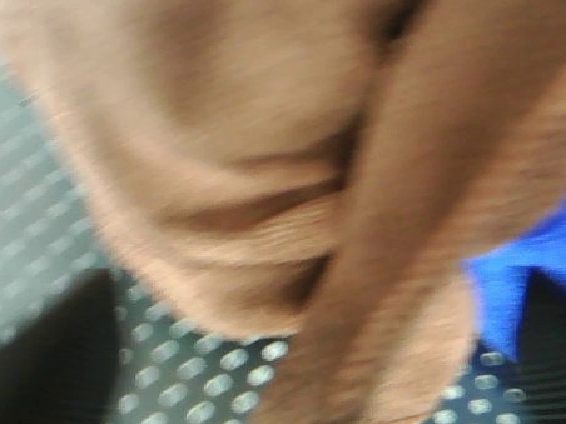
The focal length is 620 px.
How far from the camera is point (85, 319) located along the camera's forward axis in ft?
0.352

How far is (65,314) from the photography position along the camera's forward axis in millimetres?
101

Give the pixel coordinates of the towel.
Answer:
(233,90)

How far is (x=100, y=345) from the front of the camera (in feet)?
0.378

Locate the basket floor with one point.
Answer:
[208,417]

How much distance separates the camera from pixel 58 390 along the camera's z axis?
0.100 metres

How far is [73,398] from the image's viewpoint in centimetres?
10.5

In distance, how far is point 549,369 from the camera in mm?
108

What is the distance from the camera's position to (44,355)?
0.094 metres
